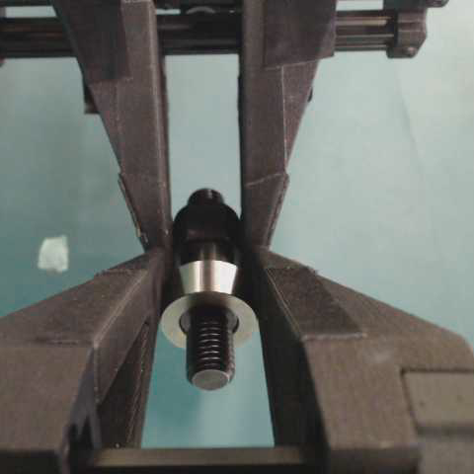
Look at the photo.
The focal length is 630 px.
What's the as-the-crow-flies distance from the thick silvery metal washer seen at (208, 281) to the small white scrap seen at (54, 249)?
Approximately 12.7 cm.
